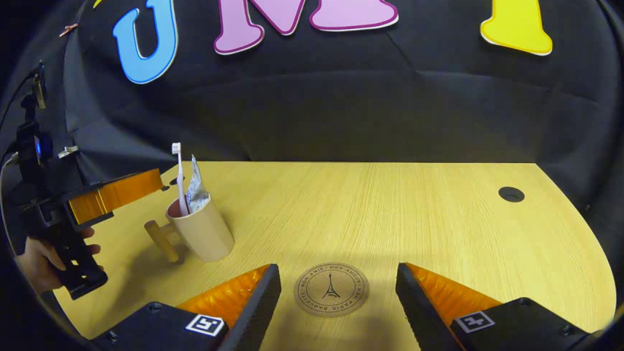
Seen from the camera, of point [304, 333] and point [415, 96] the further one is point [415, 96].
Of point [374, 130] and point [424, 100], the one farther from the camera is point [374, 130].
The z-distance from the camera to point [456, 270] is 224 mm.
Between point [382, 152] and point [297, 79], the more distant from the lens is point [382, 152].
The actual distance between point [382, 152] and point [456, 270] is close to 332 mm.
